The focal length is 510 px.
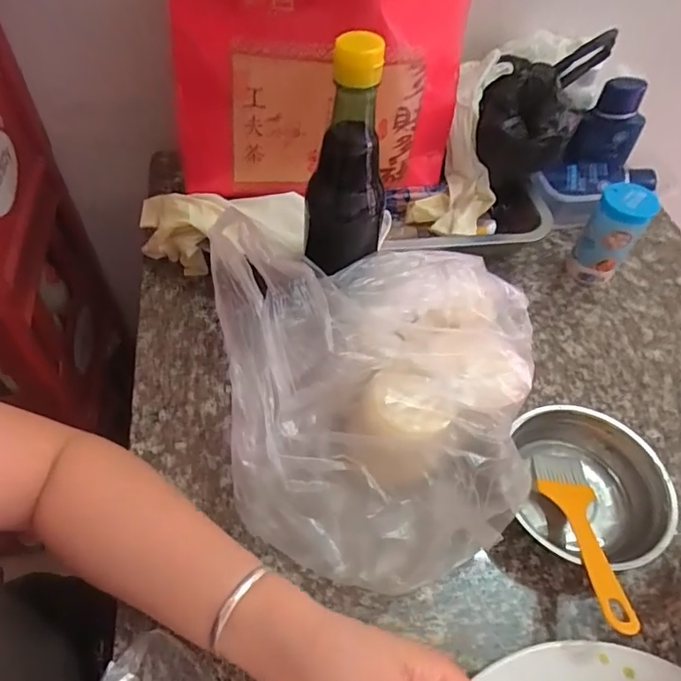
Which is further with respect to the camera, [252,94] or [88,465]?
[252,94]

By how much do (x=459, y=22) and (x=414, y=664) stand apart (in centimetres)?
53.6

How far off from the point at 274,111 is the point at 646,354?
15.82 inches

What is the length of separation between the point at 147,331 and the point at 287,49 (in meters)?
0.266

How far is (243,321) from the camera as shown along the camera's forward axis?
36.9 centimetres

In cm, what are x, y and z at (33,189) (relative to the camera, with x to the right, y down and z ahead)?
(-35.8, -17.4, 59.2)

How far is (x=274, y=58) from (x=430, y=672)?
1.436ft

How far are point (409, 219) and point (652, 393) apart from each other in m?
0.277

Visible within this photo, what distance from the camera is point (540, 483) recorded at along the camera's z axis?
0.388 m

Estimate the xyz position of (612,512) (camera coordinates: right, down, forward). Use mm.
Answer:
(206, 132, 391)

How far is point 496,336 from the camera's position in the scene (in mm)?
366

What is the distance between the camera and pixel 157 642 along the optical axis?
30.7 cm

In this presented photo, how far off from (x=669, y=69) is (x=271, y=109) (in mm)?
694

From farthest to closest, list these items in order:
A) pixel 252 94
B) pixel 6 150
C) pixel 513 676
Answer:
pixel 6 150
pixel 252 94
pixel 513 676

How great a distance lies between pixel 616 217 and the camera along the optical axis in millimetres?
493

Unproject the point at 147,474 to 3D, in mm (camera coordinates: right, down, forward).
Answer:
(-127, 89, 324)

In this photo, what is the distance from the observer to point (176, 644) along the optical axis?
12.15 inches

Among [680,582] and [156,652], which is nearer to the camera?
[156,652]

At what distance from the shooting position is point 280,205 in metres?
0.500

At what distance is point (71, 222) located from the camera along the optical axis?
2.255ft

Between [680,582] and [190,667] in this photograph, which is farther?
[680,582]

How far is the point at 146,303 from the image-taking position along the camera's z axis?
49.4 cm

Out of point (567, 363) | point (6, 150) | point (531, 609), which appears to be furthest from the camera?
point (6, 150)
